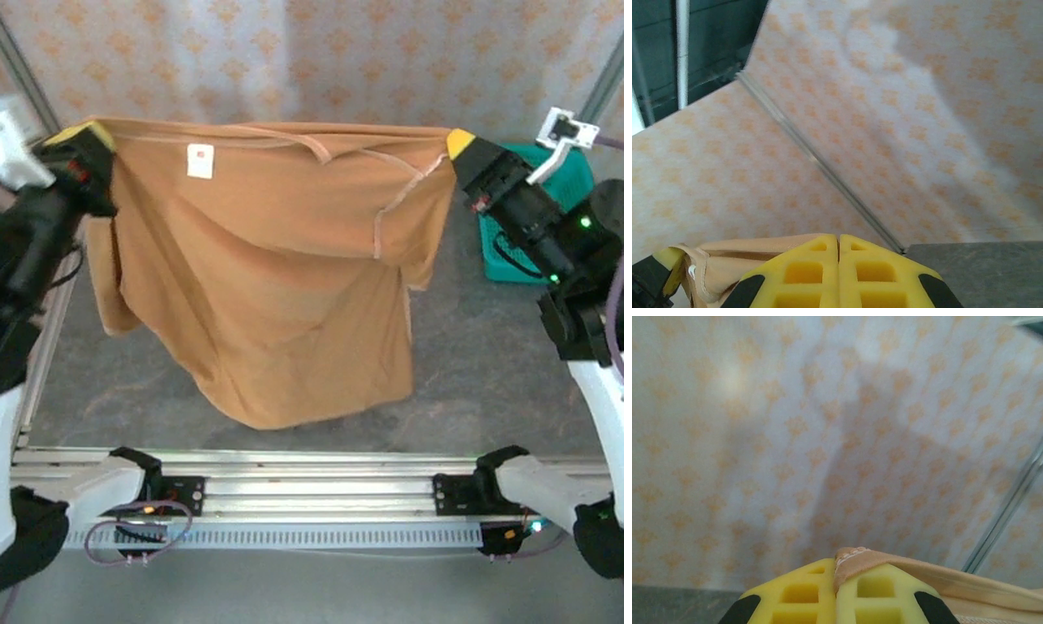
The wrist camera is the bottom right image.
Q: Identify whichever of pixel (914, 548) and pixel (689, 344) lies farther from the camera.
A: Of pixel (914, 548) and pixel (689, 344), the one with the larger depth is pixel (914, 548).
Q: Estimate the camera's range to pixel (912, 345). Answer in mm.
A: The range from the camera to pixel (912, 345) is 588 mm.
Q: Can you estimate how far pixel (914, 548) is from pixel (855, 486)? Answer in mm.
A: The Euclidean distance from pixel (855, 486) to pixel (914, 548) measures 349 mm.
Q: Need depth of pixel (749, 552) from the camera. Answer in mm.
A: The camera's distance to pixel (749, 552) comes out to 708 mm.
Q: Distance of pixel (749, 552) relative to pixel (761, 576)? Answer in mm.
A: Straight-line distance, pixel (761, 576) to pixel (749, 552): 98 mm.
